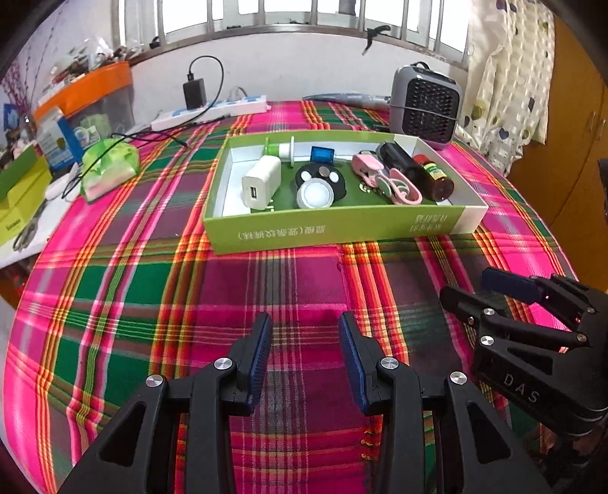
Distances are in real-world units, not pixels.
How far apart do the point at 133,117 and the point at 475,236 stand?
32.49 inches

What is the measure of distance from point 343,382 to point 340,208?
10.3 centimetres

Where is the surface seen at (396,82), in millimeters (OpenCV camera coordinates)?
(135, -254, 247)

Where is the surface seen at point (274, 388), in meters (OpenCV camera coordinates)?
(-0.015, 0.068, 0.110)

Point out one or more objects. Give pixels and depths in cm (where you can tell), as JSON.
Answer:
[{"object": "white power strip", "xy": [213, 110], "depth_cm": 37.0}, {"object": "grey fan heater", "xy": [425, 106], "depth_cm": 25.5}, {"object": "open green box", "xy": [334, 227], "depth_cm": 15.7}, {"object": "green bag", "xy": [108, 167]}, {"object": "brown bottle", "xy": [435, 176], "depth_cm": 19.6}, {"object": "pink clip", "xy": [387, 180], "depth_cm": 19.3}]

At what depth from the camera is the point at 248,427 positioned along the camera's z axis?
9.5 centimetres

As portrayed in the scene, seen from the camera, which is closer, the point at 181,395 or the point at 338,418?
the point at 181,395

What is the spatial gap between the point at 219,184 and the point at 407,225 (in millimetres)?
157

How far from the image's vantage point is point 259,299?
0.472 feet

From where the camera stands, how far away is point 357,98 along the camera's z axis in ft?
1.39

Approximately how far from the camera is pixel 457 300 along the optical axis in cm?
12.4

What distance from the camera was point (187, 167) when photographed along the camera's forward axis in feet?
0.82

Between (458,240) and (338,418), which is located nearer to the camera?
(338,418)

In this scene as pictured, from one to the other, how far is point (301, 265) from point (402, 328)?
7.9 centimetres

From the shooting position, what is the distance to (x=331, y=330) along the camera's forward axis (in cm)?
13.1

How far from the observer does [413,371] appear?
71 millimetres

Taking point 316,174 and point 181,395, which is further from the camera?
point 316,174

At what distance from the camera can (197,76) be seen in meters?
0.44
